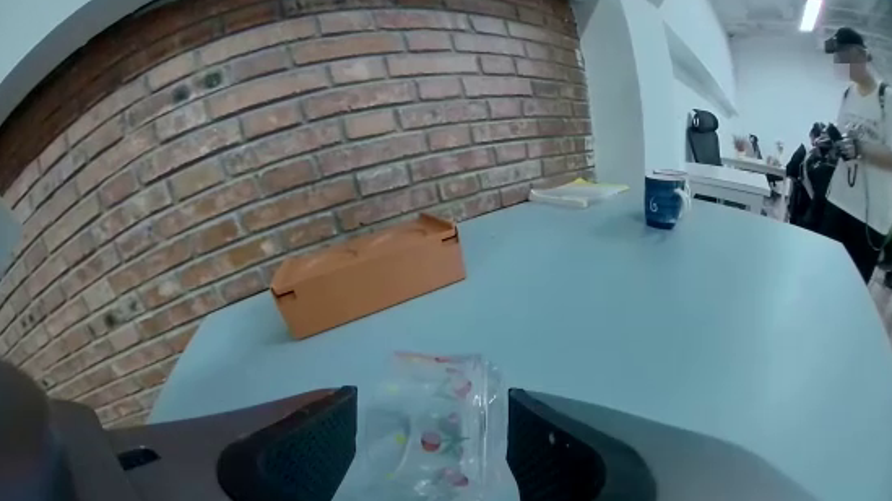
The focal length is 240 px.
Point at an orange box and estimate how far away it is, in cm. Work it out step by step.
Pixel: (369, 277)
Opposite edges: (276, 306), (459, 243)
Apparent size = sqrt((459 - 276)^2 + (306 - 243)^2) = 194 px
Actual size: about 23.8 cm
Distance from the camera = focal length * actual size / apparent size = 240 * 23.8 / 194 = 29.4 cm
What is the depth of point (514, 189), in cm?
64.5
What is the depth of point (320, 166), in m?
0.448
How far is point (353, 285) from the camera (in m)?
0.286
